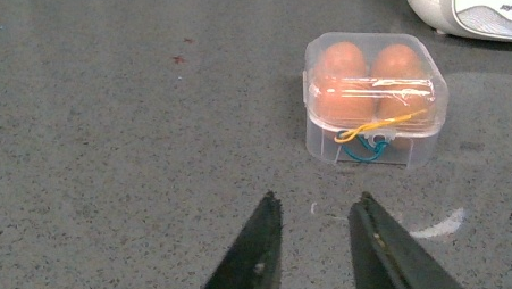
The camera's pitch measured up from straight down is 53°.
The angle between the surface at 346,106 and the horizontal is 72°.
